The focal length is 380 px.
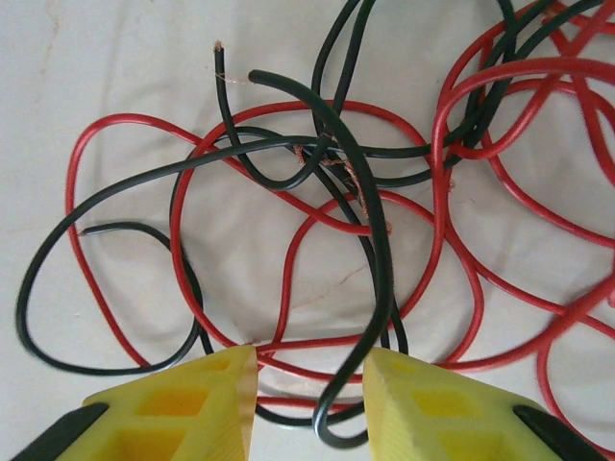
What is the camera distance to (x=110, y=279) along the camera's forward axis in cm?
16.2

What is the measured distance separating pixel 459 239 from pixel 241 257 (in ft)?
0.266

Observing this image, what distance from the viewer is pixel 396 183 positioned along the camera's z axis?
0.429 feet

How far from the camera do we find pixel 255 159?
143 millimetres

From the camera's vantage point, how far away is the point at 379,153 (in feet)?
0.412

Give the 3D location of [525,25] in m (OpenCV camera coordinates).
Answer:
(0.069, -0.064, 0.117)

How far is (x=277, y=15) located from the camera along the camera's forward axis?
0.135m

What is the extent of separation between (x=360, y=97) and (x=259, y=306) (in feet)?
0.288

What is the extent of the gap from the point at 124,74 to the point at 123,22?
0.020 metres

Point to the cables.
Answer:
(383,241)

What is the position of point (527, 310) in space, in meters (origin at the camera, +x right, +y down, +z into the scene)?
(0.078, 0.028, 0.132)

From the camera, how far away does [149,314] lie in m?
0.160

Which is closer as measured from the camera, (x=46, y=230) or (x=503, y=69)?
(x=503, y=69)

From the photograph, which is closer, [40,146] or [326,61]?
[326,61]

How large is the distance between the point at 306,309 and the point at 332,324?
11 mm

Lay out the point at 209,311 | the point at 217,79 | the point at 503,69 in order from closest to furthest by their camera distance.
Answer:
the point at 503,69 → the point at 217,79 → the point at 209,311

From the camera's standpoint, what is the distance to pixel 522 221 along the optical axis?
12.9cm

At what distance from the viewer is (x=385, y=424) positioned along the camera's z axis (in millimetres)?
71
